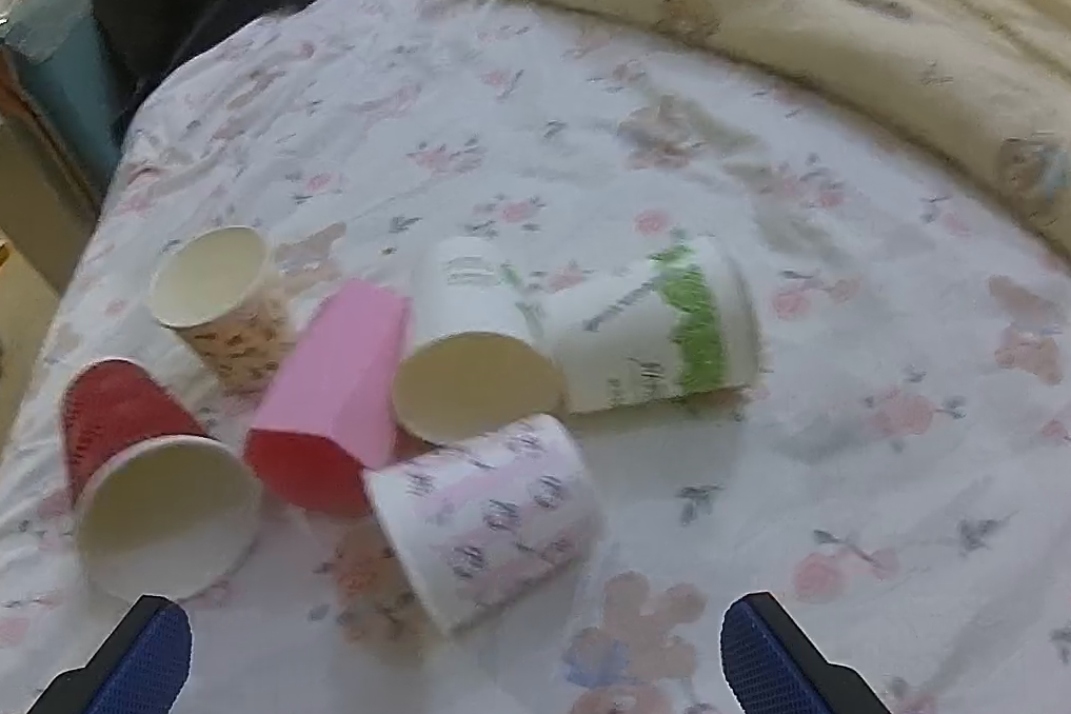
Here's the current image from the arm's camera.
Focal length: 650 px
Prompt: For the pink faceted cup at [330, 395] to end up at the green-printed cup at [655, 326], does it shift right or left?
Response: Right

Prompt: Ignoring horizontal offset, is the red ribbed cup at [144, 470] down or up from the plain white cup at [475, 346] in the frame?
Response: Down

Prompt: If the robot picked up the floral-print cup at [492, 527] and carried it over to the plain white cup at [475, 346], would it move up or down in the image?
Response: Up

